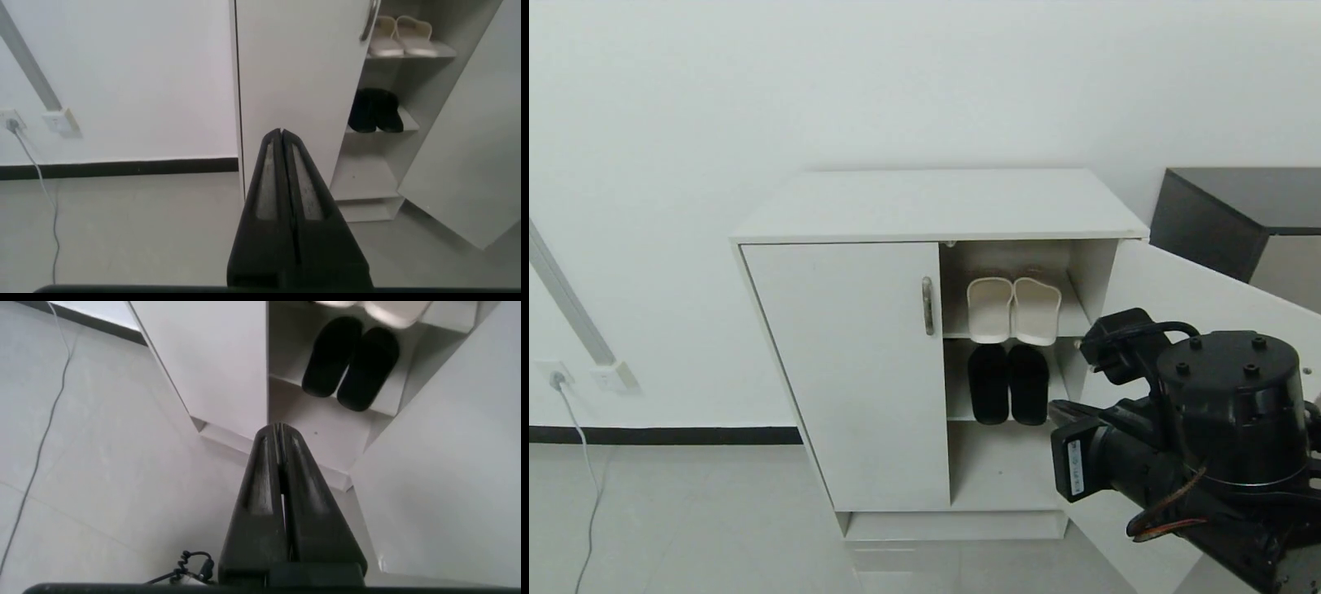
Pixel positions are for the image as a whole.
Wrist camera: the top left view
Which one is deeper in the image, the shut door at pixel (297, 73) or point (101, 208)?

point (101, 208)

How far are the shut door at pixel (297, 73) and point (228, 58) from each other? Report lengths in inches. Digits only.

13.3

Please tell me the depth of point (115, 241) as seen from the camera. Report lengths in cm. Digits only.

90.0

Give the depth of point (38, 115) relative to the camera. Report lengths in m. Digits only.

0.890

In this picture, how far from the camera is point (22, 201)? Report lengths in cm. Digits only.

100.7

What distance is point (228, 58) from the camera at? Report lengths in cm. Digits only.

80.7

